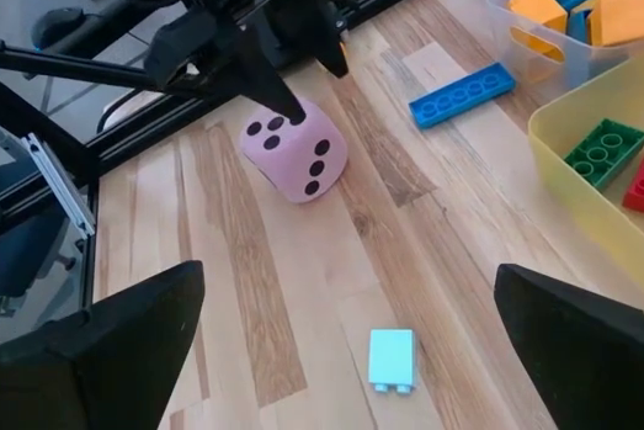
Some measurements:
<question>As a shutter curtain closes across the frame starting from the left, which is hidden last, the small yellow block @ (629, 16) or the pink die @ (296, 153)?
A: the small yellow block B: the pink die</question>
<answer>A</answer>
<question>Seen from the wrist camera, if the arm fetches the small yellow block @ (629, 16) and brings it back to the gripper's starting point, is the trip back a move to the left?
A: no B: yes</question>
<answer>B</answer>
<question>Viewed from the camera, which direction does the pink die @ (296, 153) move if it trades places with the green block @ (602, 154): left or right?
A: right B: left</question>
<answer>A</answer>
<question>If you pan a magnifier downward starting at the photo's top edge, which of the small yellow block @ (629, 16) or the pink die @ (296, 153) does it pass over first?
A: the small yellow block B: the pink die</question>
<answer>A</answer>
<question>If this photo were converted to a disparity image with closer points shown lighter, which would be lighter, the small yellow block @ (629, 16) or the blue block @ (463, 95)?
A: the small yellow block B: the blue block</question>
<answer>A</answer>
<question>Would nudging the green block @ (602, 154) rightward in the camera's view give it more room from the blue block @ (463, 95)?
A: yes B: no</question>
<answer>A</answer>
